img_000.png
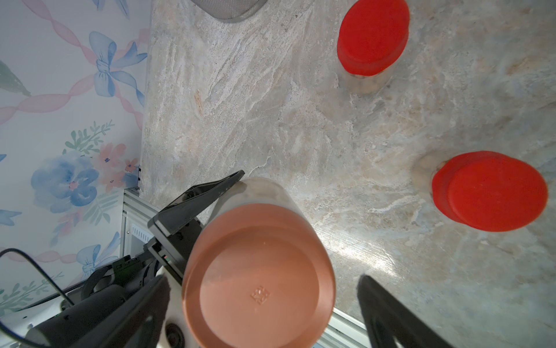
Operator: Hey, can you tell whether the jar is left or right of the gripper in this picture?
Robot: right
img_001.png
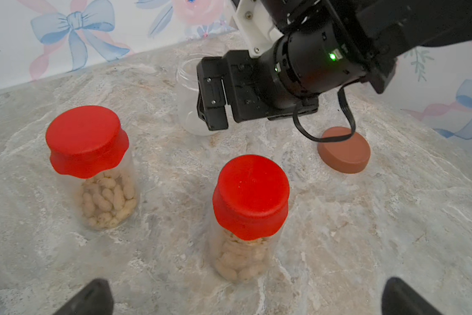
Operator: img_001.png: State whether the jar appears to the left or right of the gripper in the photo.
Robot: left
